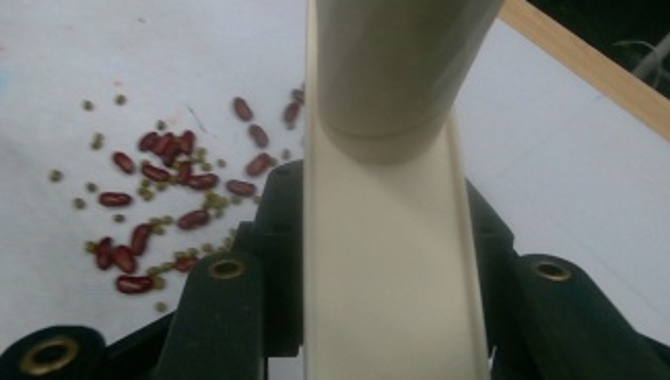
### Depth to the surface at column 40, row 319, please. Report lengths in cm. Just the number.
17.8

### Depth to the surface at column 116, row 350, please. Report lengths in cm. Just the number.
6.5

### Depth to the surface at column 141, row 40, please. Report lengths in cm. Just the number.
28.5

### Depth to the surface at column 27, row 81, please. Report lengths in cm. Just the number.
24.6

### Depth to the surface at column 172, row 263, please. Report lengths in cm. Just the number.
20.3

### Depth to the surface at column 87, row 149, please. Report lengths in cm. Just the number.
22.8

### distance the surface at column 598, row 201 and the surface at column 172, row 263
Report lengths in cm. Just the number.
26.0

